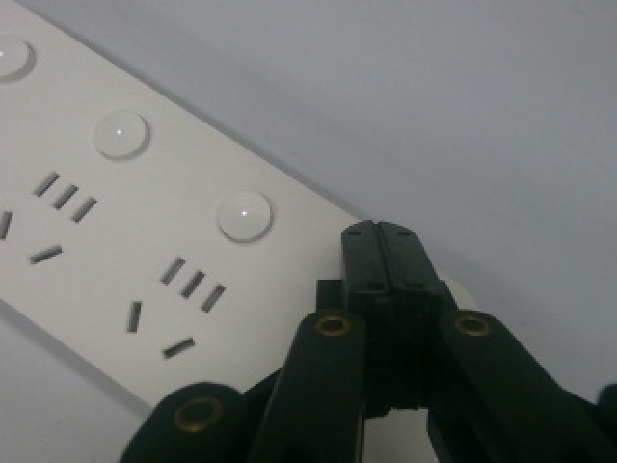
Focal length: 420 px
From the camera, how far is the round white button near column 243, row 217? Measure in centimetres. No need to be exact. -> 11
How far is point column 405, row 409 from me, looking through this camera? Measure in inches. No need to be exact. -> 3
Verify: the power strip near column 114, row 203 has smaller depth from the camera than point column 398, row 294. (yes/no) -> no
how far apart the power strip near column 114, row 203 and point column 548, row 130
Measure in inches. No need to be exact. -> 6
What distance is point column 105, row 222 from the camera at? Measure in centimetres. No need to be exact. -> 11
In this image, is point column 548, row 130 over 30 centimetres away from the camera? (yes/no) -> no
